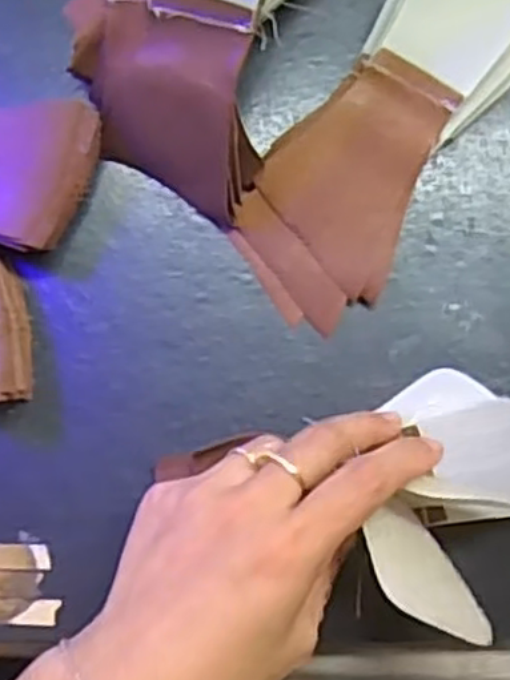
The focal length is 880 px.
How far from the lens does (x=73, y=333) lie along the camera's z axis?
0.379 meters

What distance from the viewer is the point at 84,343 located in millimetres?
379

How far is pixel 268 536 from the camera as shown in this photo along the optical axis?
30.5 cm

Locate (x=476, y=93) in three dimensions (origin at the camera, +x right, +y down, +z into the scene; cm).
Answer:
(9.5, -10.6, 37.9)

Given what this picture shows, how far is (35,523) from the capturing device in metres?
0.370

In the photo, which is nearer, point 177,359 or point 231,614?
point 231,614

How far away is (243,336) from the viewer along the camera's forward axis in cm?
38.6

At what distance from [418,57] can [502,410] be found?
154mm

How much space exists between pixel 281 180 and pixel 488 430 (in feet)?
0.449

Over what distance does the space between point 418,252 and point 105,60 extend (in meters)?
0.158

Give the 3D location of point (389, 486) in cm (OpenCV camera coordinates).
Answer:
(4.7, 5.1, 31.2)

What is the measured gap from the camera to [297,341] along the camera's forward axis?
1.263ft

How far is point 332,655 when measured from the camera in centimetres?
39.0

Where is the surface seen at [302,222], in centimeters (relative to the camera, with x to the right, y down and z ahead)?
(2.1, -5.1, 38.5)

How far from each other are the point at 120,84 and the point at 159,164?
38 mm

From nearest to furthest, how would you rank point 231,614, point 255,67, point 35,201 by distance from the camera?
point 231,614
point 35,201
point 255,67

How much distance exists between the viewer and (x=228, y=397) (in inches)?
15.04

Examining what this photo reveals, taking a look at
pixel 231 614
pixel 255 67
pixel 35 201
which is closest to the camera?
pixel 231 614

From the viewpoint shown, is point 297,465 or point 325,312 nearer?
point 297,465

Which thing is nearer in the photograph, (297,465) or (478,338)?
(297,465)

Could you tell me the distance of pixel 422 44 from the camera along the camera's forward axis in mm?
378

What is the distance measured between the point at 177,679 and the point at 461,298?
20.0 cm

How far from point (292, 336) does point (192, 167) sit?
0.084 m
